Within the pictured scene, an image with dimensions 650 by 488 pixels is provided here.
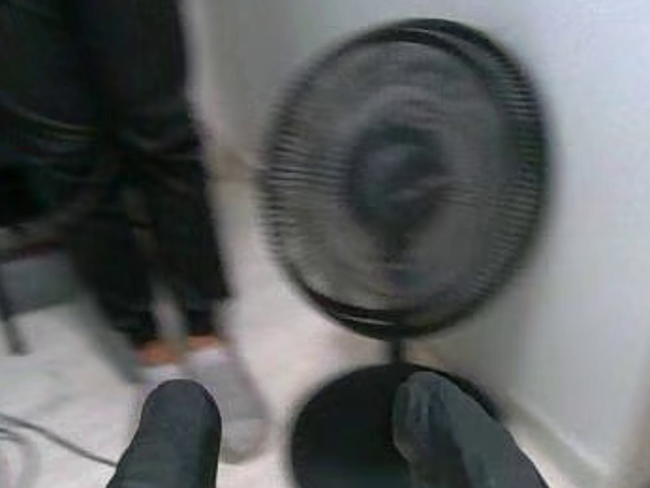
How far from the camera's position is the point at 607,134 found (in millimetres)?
805

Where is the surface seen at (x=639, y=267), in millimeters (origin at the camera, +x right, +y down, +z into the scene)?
(323, 26, 825)

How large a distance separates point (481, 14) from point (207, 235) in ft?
1.622

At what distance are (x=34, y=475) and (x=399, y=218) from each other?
2.319 ft

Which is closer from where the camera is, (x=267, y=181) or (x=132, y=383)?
(x=267, y=181)

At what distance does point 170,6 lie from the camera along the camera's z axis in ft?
3.227

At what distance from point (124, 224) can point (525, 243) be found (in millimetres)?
551

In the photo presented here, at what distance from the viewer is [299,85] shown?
789 millimetres

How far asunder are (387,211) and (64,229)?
1.586ft

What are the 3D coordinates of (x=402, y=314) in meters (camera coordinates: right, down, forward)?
(0.087, 0.081, 0.882)

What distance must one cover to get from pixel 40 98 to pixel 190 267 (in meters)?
0.333

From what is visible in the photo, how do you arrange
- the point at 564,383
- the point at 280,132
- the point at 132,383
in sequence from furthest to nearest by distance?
the point at 132,383 > the point at 564,383 > the point at 280,132

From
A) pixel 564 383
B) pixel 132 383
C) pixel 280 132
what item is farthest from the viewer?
pixel 132 383

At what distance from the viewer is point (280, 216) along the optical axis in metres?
0.815

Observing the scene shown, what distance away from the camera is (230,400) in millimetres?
1152

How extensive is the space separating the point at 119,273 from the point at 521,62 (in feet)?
2.006

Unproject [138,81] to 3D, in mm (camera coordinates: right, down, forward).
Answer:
(-242, -209, 991)

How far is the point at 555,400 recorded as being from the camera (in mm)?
1024

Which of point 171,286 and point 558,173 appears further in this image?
point 171,286

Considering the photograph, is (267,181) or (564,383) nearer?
(267,181)

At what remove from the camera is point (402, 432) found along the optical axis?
10.2 cm

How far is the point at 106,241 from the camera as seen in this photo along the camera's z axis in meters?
1.073

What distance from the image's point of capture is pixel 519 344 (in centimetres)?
105.3
